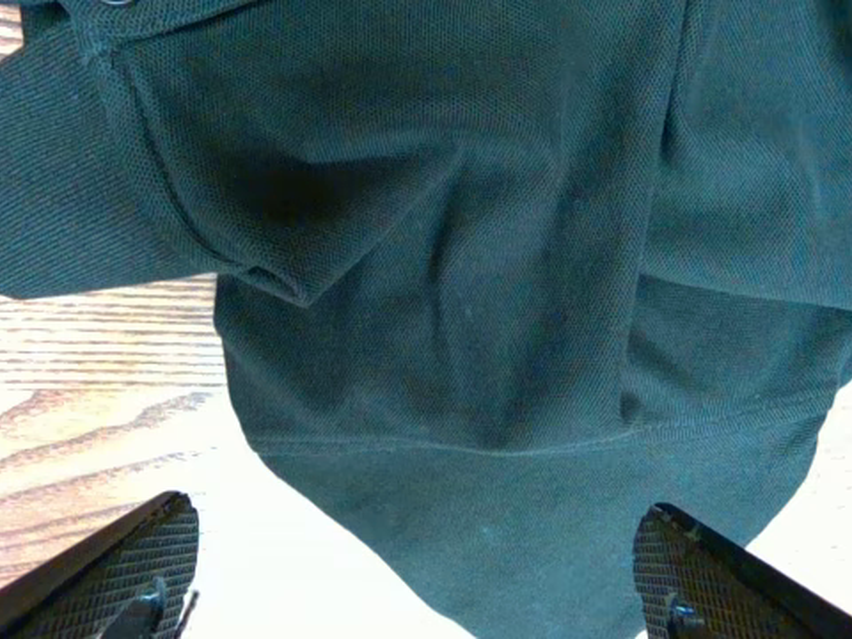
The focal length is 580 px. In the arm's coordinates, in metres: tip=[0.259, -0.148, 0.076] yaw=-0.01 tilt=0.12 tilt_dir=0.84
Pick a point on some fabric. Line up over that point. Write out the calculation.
Fabric: pixel (574, 222)
Going straight down, the gripper lands at: (399, 359)
Offset right in the image ~ 0.045 m
Offset up in the image ~ 0.036 m
Image right, in the arm's axes = (cos(yaw), sin(yaw)) = (cos(-0.01), sin(-0.01)) = (1.000, -0.010)
Image up, in the arm's axes = (-sin(yaw), cos(yaw)) = (0.010, 1.000)
Move = offset right * image right + offset up * image up = 0.045 * (1.000, -0.010) + 0.036 * (0.010, 1.000) = (0.045, 0.036) m
Target = tip + move = (0.259, -0.148) + (0.045, 0.036) = (0.304, -0.112) m
Distance to move = sqrt(0.045**2 + 0.036**2) = 0.058 m
Lined up before moving (within 0.02 m)? 0.058 >= 0.02, so no
